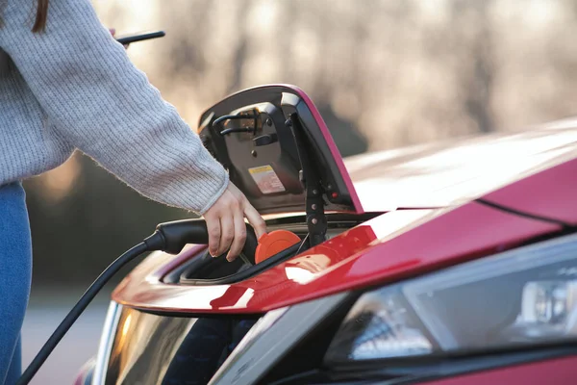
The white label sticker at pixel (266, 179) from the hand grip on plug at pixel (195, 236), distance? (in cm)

24.3cm

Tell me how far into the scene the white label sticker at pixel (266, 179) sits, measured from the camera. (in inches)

79.4in

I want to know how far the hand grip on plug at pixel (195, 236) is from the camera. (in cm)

181.8cm

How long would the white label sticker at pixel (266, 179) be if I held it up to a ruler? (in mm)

69mm

